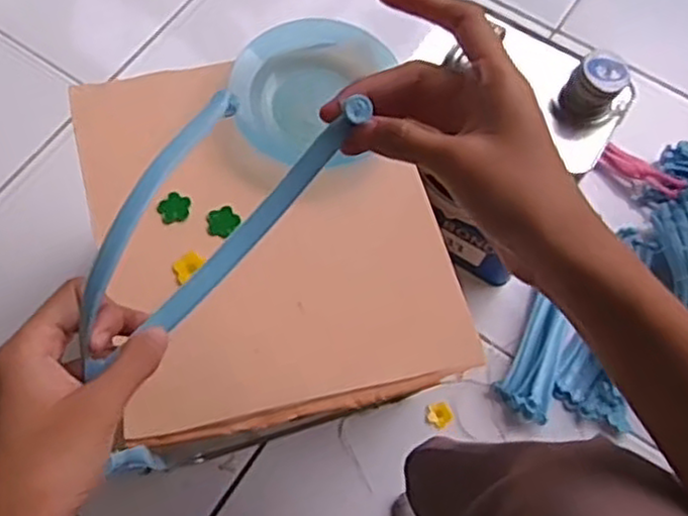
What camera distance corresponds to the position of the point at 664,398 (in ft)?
1.016

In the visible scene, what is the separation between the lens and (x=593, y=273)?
0.297 m

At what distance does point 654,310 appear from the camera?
0.978 feet

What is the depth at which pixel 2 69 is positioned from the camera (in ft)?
3.622

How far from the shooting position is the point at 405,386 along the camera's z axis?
47.8 centimetres

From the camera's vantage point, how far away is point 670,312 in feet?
0.983

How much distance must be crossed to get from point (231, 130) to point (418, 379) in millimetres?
224

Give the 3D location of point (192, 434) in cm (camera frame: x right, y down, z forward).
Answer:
(-9.5, 11.0, 45.3)

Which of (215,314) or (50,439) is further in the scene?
(215,314)

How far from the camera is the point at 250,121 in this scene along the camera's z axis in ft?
1.763

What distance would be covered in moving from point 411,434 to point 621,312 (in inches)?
17.04

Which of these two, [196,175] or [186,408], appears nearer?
[186,408]

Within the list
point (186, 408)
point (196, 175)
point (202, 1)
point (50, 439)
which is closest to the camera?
point (50, 439)

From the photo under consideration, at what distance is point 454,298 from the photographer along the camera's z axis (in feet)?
1.634

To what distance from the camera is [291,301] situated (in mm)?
500

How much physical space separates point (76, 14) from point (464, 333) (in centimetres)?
80.3

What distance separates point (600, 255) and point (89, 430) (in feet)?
0.695

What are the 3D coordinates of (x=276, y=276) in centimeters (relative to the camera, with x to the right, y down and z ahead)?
(-4.7, 1.3, 50.5)

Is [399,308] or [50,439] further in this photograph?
[399,308]

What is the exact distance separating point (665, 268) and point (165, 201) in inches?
19.73

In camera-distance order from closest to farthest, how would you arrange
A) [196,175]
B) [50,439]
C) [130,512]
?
[50,439] < [196,175] < [130,512]

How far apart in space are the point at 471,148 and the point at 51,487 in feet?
0.681

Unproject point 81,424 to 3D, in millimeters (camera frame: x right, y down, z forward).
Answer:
(-101, 64, 276)
